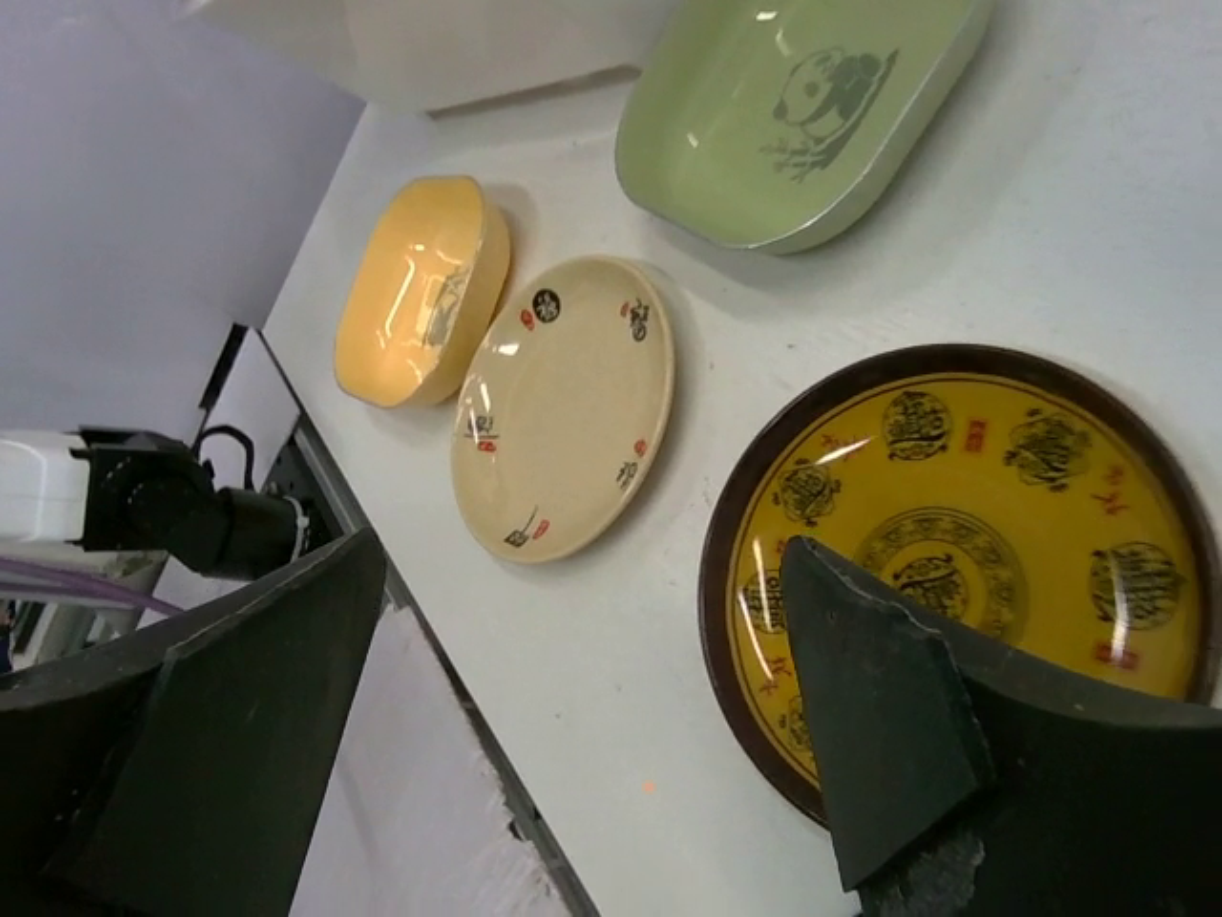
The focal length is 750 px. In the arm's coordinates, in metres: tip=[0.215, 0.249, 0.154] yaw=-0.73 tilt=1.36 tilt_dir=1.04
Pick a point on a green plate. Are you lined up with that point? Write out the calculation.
Green plate: pixel (774, 115)
Going straight down, the gripper lands at: (880, 641)
Error right in the image ≈ -0.010 m
Error up in the image ≈ 0.224 m
Image right, in the arm's axes = (cos(yaw), sin(yaw)) = (cos(-0.73), sin(-0.73)) = (0.745, -0.667)
Image up, in the arm's axes = (-sin(yaw), cos(yaw)) = (0.667, 0.745)
Move = error right × image right + error up × image up = -0.010 × (0.745, -0.667) + 0.224 × (0.667, 0.745) = (0.142, 0.174) m
Goal = tip + move = (0.215, 0.249) + (0.142, 0.174) = (0.357, 0.423) m
Distance to move = √(0.142² + 0.174²) = 0.225 m
Lined up (within 0.02 m)? 0.225 ≥ 0.02, so no
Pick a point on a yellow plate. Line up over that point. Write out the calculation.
Yellow plate: pixel (430, 277)
Going straight down, the gripper lands at: (880, 641)
Error right in the image ≈ -0.266 m
Error up in the image ≈ 0.265 m
Image right, in the arm's axes = (cos(yaw), sin(yaw)) = (cos(-0.73), sin(-0.73)) = (0.745, -0.667)
Image up, in the arm's axes = (-sin(yaw), cos(yaw)) = (0.667, 0.745)
Move = error right × image right + error up × image up = -0.266 × (0.745, -0.667) + 0.265 × (0.667, 0.745) = (-0.021, 0.375) m
Goal = tip + move = (0.215, 0.249) + (-0.021, 0.375) = (0.194, 0.624) m
Distance to move = √((-0.021)² + 0.375²) = 0.376 m
Lined up before moving (within 0.02 m)? 0.376 ≥ 0.02, so no
